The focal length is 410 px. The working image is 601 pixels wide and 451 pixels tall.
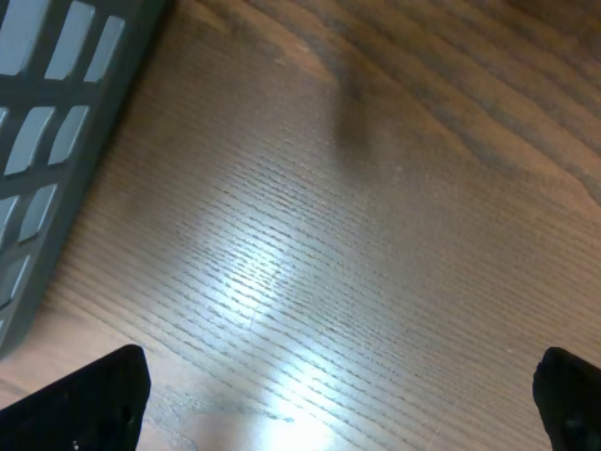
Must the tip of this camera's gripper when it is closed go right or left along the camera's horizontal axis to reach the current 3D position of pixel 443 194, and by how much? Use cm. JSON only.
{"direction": "right", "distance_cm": 6.6}

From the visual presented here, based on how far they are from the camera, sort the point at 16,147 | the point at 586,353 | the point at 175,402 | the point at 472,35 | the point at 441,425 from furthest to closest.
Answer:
the point at 175,402
the point at 441,425
the point at 586,353
the point at 472,35
the point at 16,147

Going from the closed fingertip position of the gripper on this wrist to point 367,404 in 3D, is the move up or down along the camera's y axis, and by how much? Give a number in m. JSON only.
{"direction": "down", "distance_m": 0.071}

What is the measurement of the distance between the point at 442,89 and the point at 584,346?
6.33 inches

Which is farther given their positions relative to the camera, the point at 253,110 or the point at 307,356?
the point at 307,356

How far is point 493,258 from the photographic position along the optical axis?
207 mm

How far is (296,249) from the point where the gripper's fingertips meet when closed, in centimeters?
12.9

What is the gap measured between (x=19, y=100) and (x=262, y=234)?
0.120 metres

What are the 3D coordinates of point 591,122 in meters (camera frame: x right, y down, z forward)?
(0.142, -0.051, 0.185)

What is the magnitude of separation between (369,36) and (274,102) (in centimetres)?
5.6

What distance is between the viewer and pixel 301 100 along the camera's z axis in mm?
204

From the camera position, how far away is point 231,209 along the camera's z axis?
0.222 meters

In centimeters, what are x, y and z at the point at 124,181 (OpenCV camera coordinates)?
(-9.4, -2.4, 22.7)

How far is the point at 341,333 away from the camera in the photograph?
229 mm

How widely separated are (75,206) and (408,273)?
0.591ft

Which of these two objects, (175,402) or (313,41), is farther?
(175,402)

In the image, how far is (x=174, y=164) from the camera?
0.221 meters

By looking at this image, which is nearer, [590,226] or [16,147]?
[16,147]

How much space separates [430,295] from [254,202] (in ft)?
0.351

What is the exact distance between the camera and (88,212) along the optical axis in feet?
0.767

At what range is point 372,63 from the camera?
19.5cm

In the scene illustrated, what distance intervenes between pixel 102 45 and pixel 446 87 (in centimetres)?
14.9

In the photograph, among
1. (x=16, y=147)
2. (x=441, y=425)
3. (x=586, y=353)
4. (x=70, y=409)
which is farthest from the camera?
(x=441, y=425)

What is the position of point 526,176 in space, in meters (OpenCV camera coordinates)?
(0.114, -0.025, 0.195)

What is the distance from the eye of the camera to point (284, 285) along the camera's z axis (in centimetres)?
22.7

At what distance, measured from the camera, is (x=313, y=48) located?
0.198 metres

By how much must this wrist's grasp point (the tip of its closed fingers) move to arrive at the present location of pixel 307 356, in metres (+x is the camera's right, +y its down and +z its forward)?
(-0.004, 0.041, 0.140)
